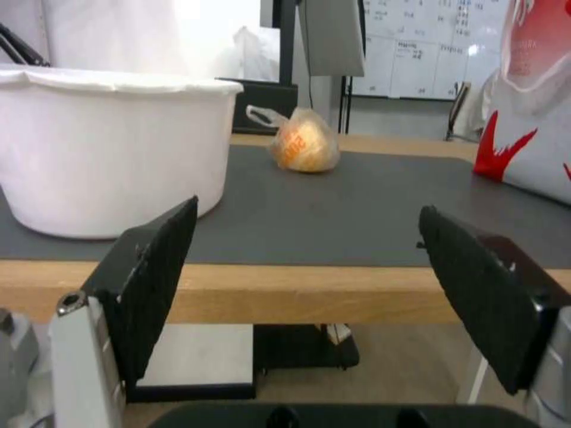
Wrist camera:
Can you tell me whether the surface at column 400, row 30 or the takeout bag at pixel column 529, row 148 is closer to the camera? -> the takeout bag at pixel column 529, row 148
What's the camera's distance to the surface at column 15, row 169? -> 0.209 m
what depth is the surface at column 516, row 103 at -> 0.411 m
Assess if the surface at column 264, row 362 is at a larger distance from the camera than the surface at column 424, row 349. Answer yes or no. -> no
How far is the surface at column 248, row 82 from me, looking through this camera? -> 0.683 m
